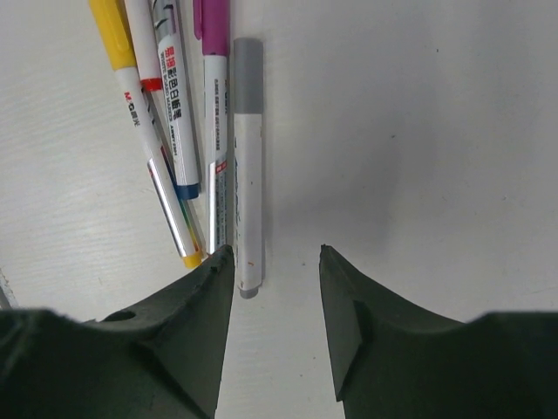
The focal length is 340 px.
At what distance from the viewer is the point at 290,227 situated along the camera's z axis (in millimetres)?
170

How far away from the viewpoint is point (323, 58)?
0.14 meters

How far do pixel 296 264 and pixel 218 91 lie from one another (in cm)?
9.1

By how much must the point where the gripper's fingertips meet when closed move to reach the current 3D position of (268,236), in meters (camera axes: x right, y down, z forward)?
(-0.004, -0.005, 0.024)

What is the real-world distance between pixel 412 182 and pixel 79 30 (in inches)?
6.64

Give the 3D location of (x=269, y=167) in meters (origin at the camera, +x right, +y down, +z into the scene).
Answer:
(-0.005, -0.021, 0.162)

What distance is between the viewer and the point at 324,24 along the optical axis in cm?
14.1

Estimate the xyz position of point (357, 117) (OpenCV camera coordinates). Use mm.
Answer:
(34, -42, 150)

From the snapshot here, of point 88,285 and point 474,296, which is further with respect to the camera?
point 88,285

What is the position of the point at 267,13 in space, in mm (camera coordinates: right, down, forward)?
(-6, -84, 142)

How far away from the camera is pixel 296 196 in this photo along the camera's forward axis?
16.5cm

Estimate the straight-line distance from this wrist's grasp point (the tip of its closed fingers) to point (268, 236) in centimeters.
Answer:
2.5

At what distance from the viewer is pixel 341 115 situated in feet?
0.49

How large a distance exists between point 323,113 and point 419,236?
7.4 cm

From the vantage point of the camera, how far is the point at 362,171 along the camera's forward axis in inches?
6.19

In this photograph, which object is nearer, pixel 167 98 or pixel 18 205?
pixel 167 98

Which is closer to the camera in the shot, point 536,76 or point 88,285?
point 536,76

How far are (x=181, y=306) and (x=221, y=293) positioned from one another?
3.5 centimetres

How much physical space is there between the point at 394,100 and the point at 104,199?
153mm

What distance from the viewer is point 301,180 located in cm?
16.2

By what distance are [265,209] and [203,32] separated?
0.270 ft

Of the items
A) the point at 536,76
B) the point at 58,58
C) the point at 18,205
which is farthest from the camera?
the point at 18,205

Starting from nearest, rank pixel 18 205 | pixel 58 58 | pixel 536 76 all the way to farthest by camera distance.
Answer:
pixel 536 76
pixel 58 58
pixel 18 205

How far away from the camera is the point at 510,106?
0.14 m

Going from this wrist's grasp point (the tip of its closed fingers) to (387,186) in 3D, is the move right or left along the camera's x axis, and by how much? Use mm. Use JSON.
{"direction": "right", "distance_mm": 51}

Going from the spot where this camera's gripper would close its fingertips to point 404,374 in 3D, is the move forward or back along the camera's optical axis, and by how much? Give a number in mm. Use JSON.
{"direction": "back", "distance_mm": 93}

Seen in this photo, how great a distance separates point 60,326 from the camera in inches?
1.43
